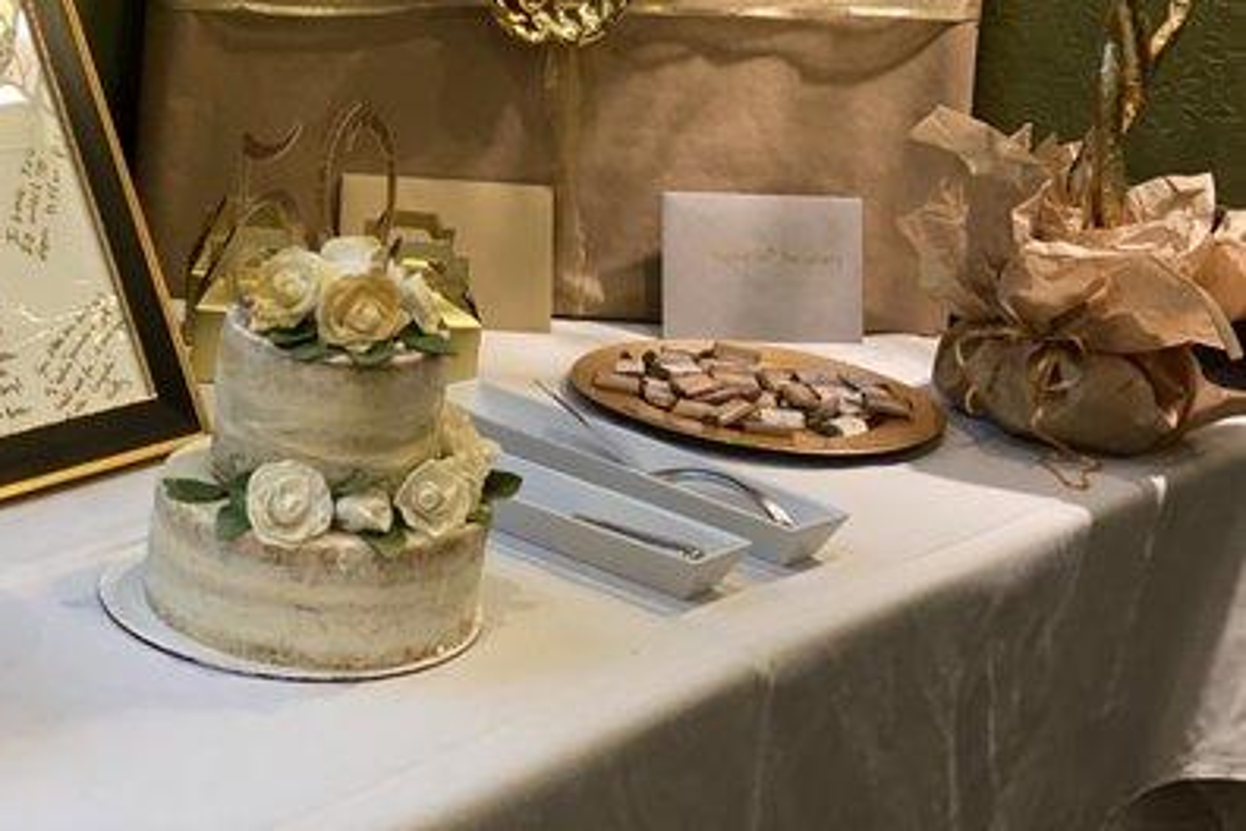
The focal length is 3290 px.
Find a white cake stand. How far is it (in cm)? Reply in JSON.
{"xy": [199, 653], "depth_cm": 215.0}
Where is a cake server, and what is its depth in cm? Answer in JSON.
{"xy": [674, 470], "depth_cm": 251.0}
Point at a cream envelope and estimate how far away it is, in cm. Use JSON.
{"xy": [479, 237], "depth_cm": 286.5}
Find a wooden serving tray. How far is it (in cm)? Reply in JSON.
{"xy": [766, 442], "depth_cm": 259.8}
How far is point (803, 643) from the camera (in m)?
2.267
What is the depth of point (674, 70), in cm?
290.7
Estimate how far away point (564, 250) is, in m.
2.919
